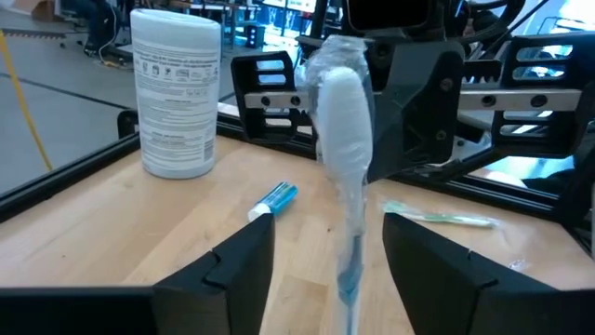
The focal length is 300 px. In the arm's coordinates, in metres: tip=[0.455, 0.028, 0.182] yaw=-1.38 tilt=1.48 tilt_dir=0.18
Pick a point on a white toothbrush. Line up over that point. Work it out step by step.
White toothbrush: pixel (343, 122)
Where the gripper would land: (327, 222)
Gap right in the picture ~ -0.004 m
Gap up in the picture ~ -0.006 m, after correcting for the viewing angle (in raw pixels, the point is above the landing spot)
Picture right, in the arm's axes = (cos(yaw), sin(yaw)) = (cos(-1.38), sin(-1.38)) = (0.190, -0.982)
Picture up, in the arm's axes = (-sin(yaw), cos(yaw)) = (0.982, 0.190)
Move = gap right * picture right + gap up * picture up = -0.004 * (0.190, -0.982) + (-0.006) * (0.982, 0.190) = (-0.007, 0.003) m
Target = tip + move = (0.455, 0.028) + (-0.007, 0.003) = (0.448, 0.031) m
Length of the move = sqrt((-0.007)**2 + 0.003**2) = 0.008 m
Lined up before moving (within 0.02 m)? 0.008 < 0.02, so yes
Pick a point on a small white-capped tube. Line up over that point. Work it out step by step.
Small white-capped tube: pixel (274, 199)
Where the gripper would land: (327, 222)
Gap right in the picture ~ -0.021 m
Gap up in the picture ~ 0.254 m
Picture right, in the arm's axes = (cos(yaw), sin(yaw)) = (cos(-1.38), sin(-1.38)) = (0.190, -0.982)
Picture up, in the arm's axes = (-sin(yaw), cos(yaw)) = (0.982, 0.190)
Move = gap right * picture right + gap up * picture up = -0.021 * (0.190, -0.982) + 0.254 * (0.982, 0.190) = (0.245, 0.069) m
Target = tip + move = (0.455, 0.028) + (0.245, 0.069) = (0.700, 0.097) m
Length of the move = sqrt(0.245**2 + 0.069**2) = 0.255 m
Lined up before moving (within 0.02 m)? 0.255 >= 0.02, so no
